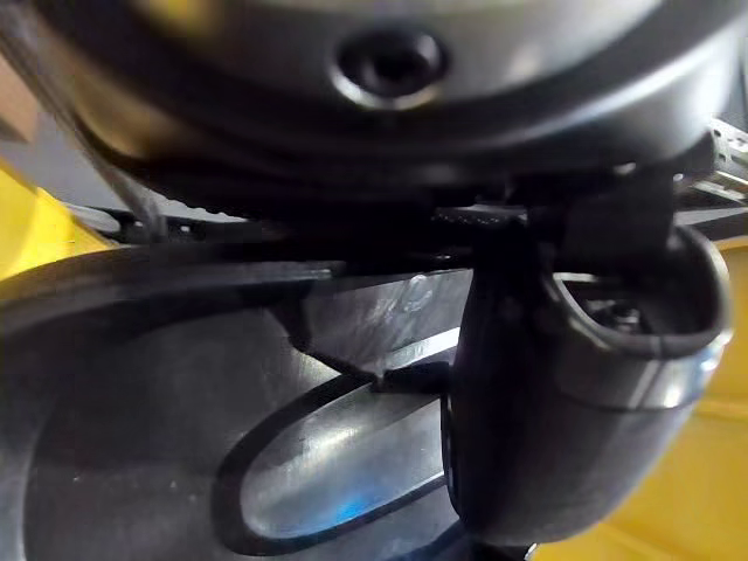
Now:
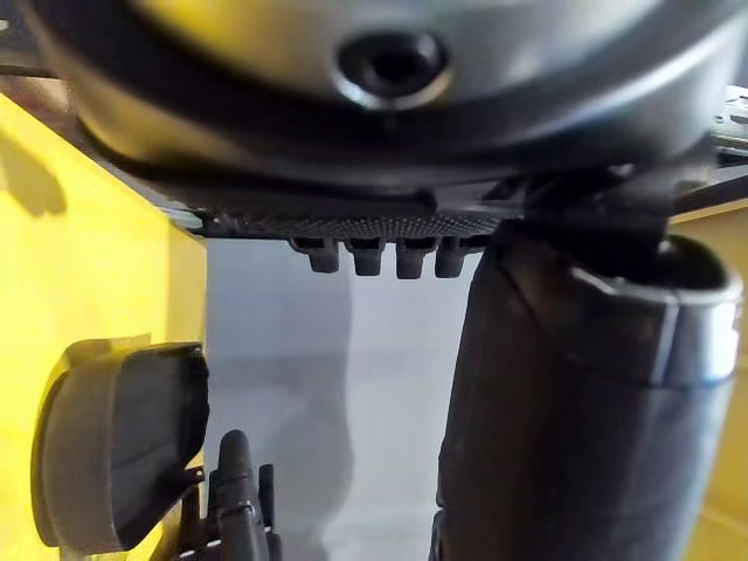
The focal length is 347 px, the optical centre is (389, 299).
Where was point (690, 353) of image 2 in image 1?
moved
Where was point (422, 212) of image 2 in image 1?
on the gripper
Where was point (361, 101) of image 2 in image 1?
moved
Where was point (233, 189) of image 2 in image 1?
on the gripper
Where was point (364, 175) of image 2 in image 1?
on the gripper
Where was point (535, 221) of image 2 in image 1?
on the gripper
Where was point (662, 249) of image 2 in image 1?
on the gripper
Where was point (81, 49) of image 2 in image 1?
on the gripper
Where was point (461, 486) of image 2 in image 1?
on the gripper
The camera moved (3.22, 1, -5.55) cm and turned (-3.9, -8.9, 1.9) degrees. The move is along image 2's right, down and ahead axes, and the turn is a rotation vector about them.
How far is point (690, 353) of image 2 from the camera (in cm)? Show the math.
Same point in image 1: it moved, so can't triangulate
Estimated depth ≈ 4.2 cm
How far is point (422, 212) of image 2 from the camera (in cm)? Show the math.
Same point in image 1: it moves with the camera, so can't triangulate
Estimated depth ≈ 6.3 cm
